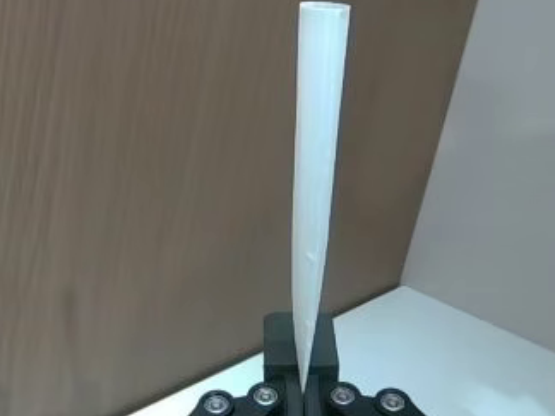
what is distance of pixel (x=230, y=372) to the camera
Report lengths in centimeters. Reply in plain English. It's 58.8 cm away.
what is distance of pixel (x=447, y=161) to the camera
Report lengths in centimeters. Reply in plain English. It's 81.1 cm away.
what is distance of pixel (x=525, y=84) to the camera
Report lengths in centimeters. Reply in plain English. It's 74.5 cm away.
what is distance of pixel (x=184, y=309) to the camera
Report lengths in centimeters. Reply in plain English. It's 51.6 cm away.
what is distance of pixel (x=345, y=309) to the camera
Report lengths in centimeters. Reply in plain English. It's 76.7 cm away.
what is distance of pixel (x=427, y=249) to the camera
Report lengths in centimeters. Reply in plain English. It's 84.6 cm away.
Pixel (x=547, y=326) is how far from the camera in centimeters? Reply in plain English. It's 77.9 cm away.
